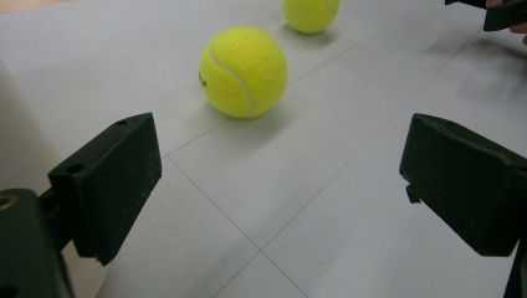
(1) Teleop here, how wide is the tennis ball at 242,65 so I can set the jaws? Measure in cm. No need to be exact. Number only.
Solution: 6
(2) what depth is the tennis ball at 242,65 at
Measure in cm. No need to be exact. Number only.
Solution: 17
